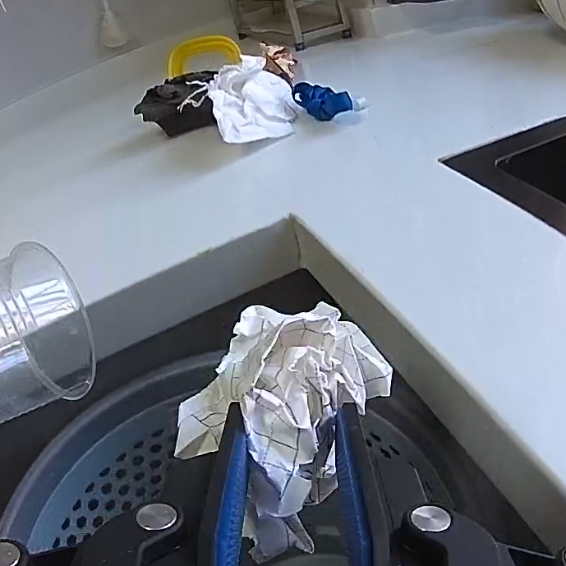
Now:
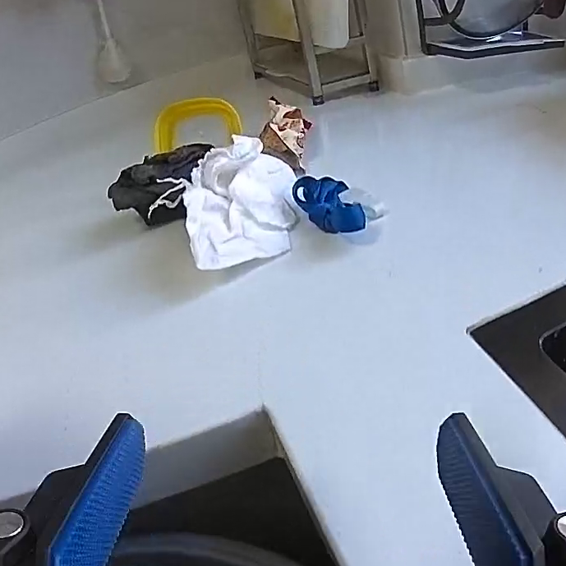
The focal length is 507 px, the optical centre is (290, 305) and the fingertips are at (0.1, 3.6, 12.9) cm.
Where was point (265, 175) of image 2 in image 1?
[269, 85]
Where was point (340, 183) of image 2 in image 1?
[328, 88]
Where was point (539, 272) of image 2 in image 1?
[493, 130]
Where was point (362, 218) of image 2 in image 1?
[350, 102]
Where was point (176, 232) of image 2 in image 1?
[194, 136]
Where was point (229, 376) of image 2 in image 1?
[257, 206]
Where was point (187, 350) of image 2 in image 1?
[220, 196]
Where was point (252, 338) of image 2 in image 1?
[273, 182]
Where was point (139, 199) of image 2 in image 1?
[164, 110]
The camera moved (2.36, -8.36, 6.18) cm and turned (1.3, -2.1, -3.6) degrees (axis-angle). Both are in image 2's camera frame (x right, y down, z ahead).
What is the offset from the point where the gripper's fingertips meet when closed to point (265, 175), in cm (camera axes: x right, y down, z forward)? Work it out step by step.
Match in image 1: (269, 85)
Lens distortion: too large to triangulate
Estimated depth ≈ 31.9 cm
Right of the camera ≈ -1.6 cm
Down from the camera ≈ -8.4 cm
Offset = (right, down, depth) − fingertips = (-1.6, -8.4, 31.9) − (0.1, 3.6, 12.9) = (-1.7, -12.0, 19.0) cm
Would the fingertips close on that exact spot? no
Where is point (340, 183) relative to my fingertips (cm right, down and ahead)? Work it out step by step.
Match in image 1: (328, 88)
Lens distortion: too large to triangulate
Estimated depth ≈ 31.5 cm
Right of the camera ≈ 3.2 cm
Down from the camera ≈ -7.8 cm
Offset = (right, down, depth) − fingertips = (3.2, -7.8, 31.5) − (0.1, 3.6, 12.9) = (3.1, -11.4, 18.6) cm
Would the fingertips close on that exact spot? no
